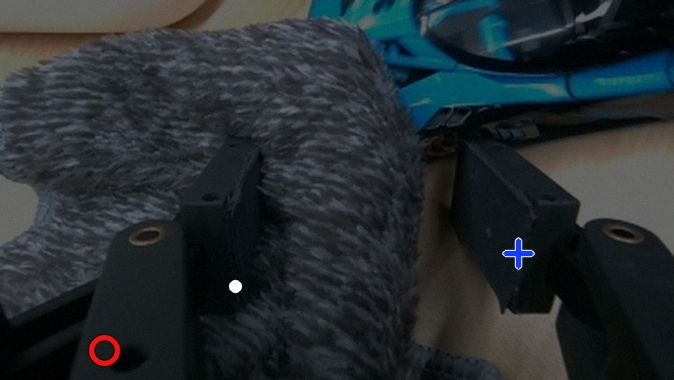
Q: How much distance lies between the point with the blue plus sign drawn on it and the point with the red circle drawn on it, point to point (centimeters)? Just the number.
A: 6.4
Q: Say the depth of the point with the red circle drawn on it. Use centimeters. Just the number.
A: 4.7
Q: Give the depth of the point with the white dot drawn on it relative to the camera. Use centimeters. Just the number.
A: 7.3
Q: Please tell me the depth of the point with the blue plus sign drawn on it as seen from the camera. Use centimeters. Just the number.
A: 7.0
